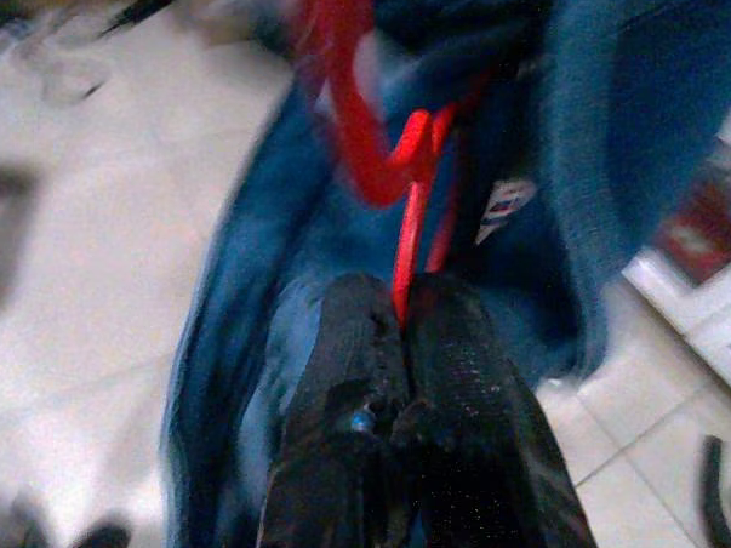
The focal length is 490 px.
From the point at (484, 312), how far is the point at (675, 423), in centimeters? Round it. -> 116 centimeters
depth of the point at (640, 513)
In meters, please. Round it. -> 0.90 meters
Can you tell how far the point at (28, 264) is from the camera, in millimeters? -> 948 millimeters
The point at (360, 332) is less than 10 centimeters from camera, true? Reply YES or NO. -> YES
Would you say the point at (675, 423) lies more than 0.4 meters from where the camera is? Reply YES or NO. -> YES
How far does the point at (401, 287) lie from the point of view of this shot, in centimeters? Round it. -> 9 centimeters
